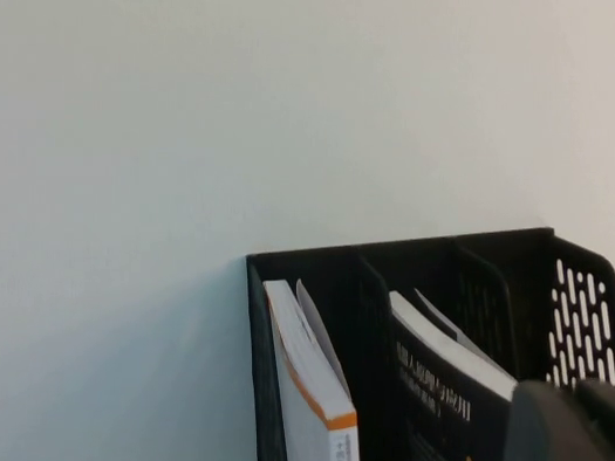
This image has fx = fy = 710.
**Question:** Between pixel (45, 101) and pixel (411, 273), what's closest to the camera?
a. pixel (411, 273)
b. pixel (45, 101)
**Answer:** b.

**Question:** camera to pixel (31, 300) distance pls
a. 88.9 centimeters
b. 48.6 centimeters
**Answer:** b.

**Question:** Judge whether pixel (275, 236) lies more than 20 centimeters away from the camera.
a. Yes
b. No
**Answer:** a.

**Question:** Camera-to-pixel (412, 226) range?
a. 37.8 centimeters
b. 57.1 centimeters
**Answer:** b.

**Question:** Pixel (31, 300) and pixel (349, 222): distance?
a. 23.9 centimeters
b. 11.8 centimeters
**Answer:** a.

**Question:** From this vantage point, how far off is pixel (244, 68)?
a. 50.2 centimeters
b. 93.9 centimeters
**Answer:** a.

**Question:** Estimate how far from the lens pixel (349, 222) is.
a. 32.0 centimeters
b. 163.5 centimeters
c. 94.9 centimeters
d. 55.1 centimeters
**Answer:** d.

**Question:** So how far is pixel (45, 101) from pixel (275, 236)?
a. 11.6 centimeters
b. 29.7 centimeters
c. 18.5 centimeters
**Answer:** c.

